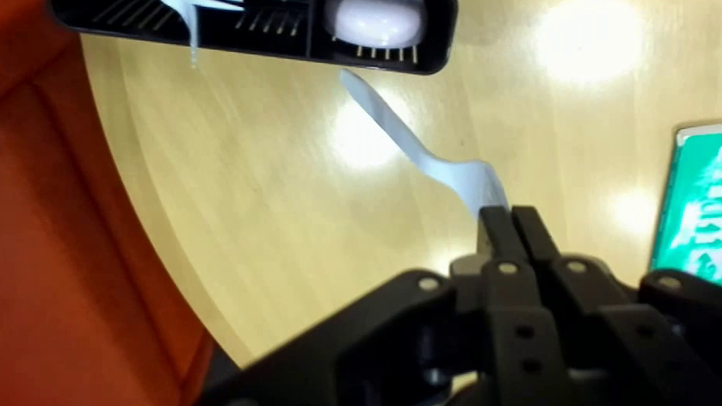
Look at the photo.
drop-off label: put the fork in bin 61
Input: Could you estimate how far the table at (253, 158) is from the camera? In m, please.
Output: 0.584 m
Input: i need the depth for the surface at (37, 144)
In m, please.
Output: 0.753 m
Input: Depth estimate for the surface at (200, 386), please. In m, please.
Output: 1.283 m
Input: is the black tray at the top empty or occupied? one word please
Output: occupied
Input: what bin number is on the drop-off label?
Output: the label says bin 61.
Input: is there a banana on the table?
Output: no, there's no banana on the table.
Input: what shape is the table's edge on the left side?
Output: it's curved, like part of a circle.
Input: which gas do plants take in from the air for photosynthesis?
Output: plants take in carbon dioxide.
